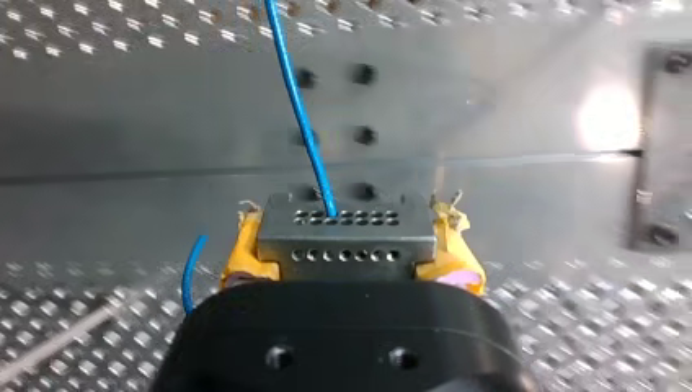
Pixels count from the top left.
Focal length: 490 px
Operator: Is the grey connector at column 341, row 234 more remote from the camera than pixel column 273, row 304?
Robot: yes
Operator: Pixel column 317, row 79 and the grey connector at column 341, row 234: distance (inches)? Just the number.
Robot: 5.9
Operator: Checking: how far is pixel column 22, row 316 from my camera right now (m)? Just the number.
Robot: 0.308
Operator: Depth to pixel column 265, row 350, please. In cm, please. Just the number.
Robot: 7.4
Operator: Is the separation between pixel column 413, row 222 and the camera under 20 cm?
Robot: yes
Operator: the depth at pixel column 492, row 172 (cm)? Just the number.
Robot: 24.9
